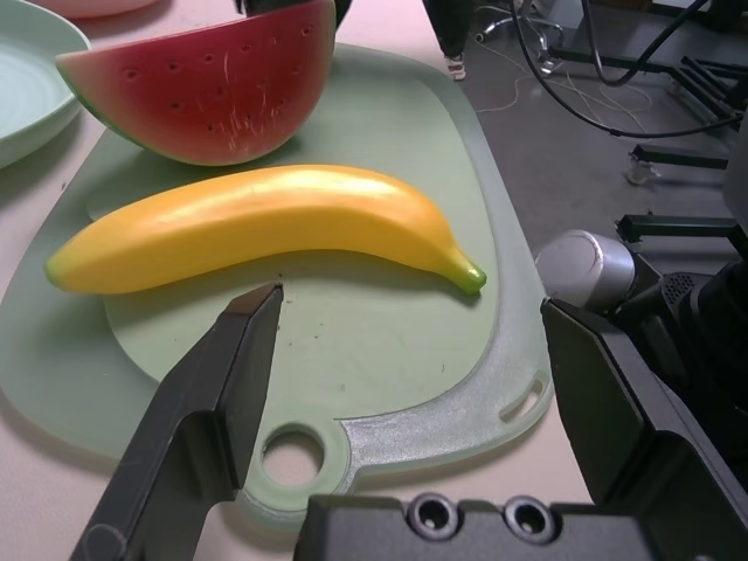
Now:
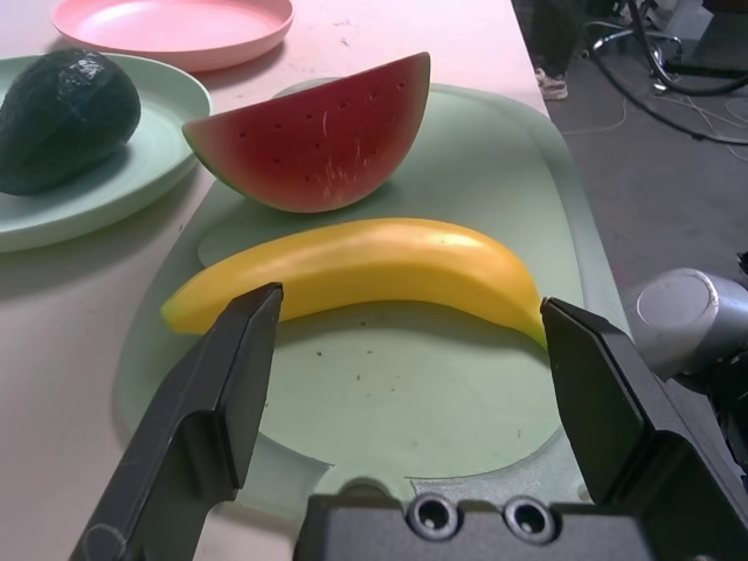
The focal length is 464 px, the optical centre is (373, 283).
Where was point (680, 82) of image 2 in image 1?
[563, 67]
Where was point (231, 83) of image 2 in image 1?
[115, 33]
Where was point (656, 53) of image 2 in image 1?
[541, 38]
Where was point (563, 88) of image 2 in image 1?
[461, 68]
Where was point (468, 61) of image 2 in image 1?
[371, 23]
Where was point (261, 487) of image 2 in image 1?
hidden
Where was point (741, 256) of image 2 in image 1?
[618, 223]
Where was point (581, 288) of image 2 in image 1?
[492, 232]
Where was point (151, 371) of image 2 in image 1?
[38, 338]
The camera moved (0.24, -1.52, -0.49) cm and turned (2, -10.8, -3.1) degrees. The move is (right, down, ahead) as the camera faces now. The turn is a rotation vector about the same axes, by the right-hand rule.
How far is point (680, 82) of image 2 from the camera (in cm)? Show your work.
In image 1: (563, 67)
Lens distortion: small
Without the rotation = (563, 67) rotated by (-2, 10.8, 3.1) degrees = (683, 79)
Shift in x = 683 - 680 = 3 px, too small to triangulate
Estimated depth ~ 212.7 cm
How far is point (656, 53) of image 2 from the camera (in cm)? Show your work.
In image 1: (541, 38)
Lens distortion: small
Without the rotation = (541, 38) rotated by (-2, 10.8, 3.1) degrees = (658, 49)
Shift in y = 49 - 53 = -4 px, too small to triangulate
Estimated depth ~ 222.1 cm
